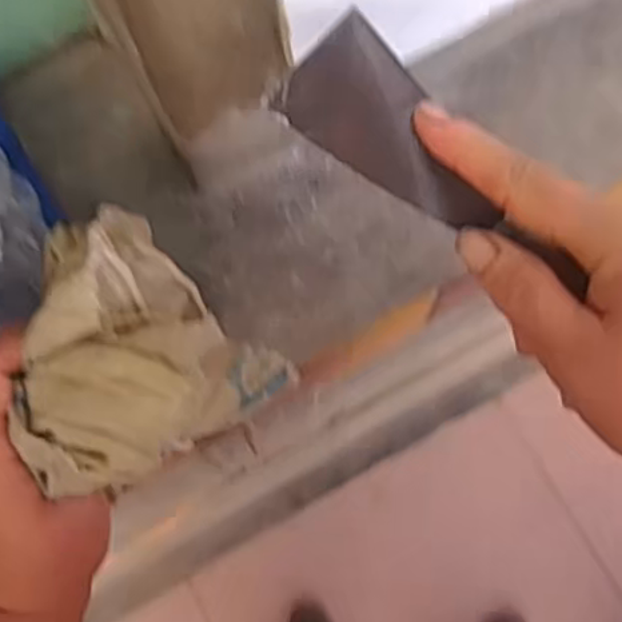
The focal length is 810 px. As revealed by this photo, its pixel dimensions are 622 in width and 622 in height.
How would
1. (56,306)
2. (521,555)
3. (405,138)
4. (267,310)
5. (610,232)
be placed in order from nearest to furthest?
1. (610,232)
2. (405,138)
3. (56,306)
4. (267,310)
5. (521,555)

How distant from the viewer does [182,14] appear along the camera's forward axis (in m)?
0.309

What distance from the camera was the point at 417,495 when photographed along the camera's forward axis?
1449mm

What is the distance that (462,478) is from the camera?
1434 millimetres

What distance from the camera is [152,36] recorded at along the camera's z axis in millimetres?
312

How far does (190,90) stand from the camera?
13.72 inches

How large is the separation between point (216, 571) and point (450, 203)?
128.1 cm

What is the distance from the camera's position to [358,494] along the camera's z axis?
1463mm

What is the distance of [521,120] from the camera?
45.1cm

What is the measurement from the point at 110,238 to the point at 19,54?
179 millimetres

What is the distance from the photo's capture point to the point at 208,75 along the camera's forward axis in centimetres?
34.6

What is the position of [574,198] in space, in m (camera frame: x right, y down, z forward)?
(0.082, -0.035, 0.253)

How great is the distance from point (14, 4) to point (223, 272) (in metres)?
0.170

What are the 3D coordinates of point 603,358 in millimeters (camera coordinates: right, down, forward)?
(89, 14, 246)

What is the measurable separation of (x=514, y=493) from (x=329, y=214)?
3.585 feet

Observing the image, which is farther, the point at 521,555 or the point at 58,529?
the point at 521,555

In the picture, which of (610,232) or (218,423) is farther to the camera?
(218,423)

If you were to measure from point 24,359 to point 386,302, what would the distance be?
18.4cm

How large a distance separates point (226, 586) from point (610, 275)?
130.7cm

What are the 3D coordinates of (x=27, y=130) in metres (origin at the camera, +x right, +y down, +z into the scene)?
(-0.158, -0.100, 0.462)

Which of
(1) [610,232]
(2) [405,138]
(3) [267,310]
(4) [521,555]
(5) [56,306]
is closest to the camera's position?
(1) [610,232]

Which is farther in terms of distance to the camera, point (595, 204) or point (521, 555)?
point (521, 555)

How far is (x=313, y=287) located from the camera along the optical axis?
43.0 centimetres
